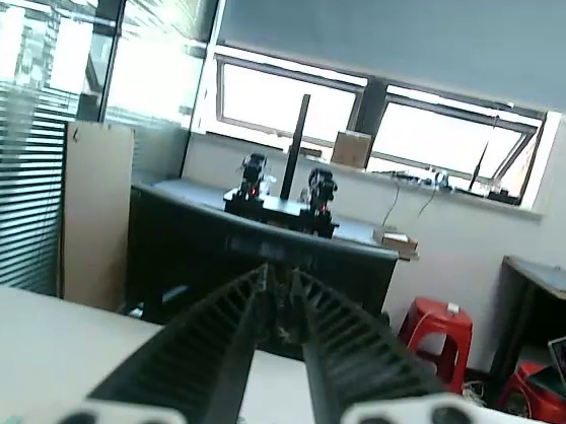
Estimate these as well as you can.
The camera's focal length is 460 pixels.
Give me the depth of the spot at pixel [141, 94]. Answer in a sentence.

The range from the camera to the spot at pixel [141, 94] is 157.1 cm.

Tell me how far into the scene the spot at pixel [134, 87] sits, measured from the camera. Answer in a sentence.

The spot at pixel [134, 87] appears at a camera distance of 150.9 cm.

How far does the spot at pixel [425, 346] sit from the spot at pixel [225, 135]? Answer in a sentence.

The distance separating the spot at pixel [225, 135] and the spot at pixel [425, 346] is roughly 138.7 cm.

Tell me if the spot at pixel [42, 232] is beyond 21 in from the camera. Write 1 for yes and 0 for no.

1

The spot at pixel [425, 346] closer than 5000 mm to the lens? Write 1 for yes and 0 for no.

1

